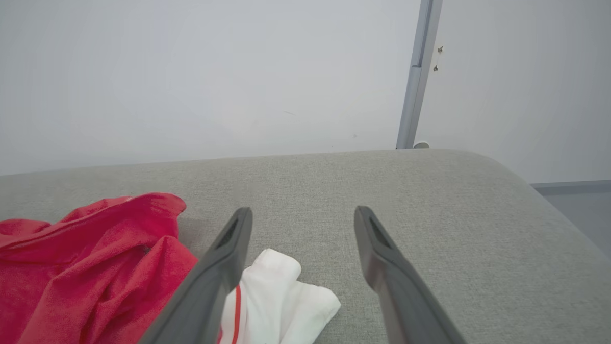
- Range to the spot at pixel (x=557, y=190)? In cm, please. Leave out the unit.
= 74.8
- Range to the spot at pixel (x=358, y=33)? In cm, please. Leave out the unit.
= 47.1
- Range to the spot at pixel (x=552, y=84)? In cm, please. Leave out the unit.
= 58.1
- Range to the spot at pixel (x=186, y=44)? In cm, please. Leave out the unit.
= 45.4
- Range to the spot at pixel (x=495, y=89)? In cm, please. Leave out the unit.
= 57.9
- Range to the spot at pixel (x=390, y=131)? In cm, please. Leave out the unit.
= 58.5
